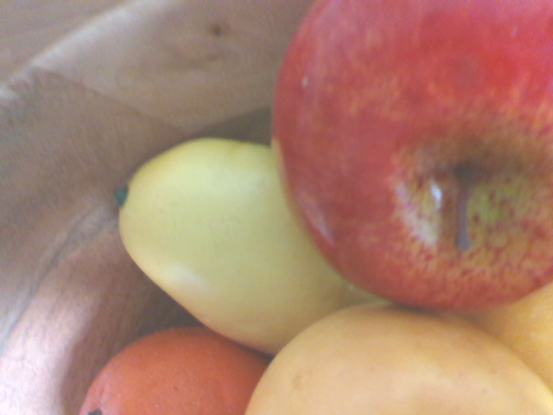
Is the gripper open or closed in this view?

Can't tell; it isn't in view

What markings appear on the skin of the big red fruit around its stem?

It has yellowish speckles and streaks mixed into the red around the stem.

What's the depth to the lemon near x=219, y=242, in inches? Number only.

5

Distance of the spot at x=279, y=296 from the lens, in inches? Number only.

5

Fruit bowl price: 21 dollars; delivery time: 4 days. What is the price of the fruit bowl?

21 dollars

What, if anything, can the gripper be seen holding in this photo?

Nothing; no gripper is visible

